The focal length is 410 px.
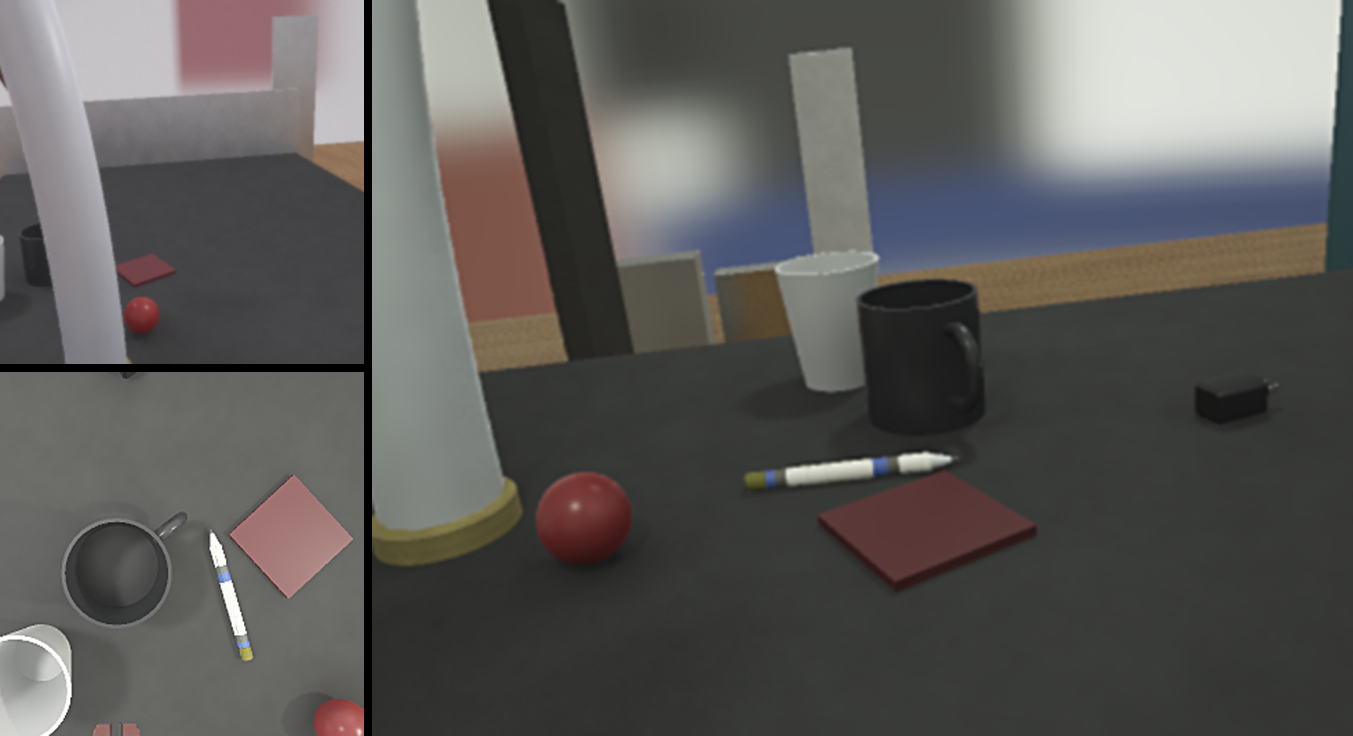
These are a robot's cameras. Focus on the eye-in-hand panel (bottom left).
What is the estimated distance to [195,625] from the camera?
17.31 inches

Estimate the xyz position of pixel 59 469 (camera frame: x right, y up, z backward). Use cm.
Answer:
(-12.8, 8.9, -41.2)

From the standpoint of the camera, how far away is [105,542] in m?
0.418

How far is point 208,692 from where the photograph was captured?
44.4cm

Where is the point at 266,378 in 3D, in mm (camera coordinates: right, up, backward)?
(87, 185, -442)

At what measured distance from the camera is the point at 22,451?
0.406 m

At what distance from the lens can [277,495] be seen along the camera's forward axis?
1.447 ft

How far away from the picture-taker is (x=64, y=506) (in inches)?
16.31

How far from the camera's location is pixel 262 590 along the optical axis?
0.449 metres

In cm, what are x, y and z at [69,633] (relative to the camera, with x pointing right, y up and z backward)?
(-11.9, -8.4, -42.0)

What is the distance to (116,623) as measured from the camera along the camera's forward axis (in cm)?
33.7

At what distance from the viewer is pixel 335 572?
46.0 cm
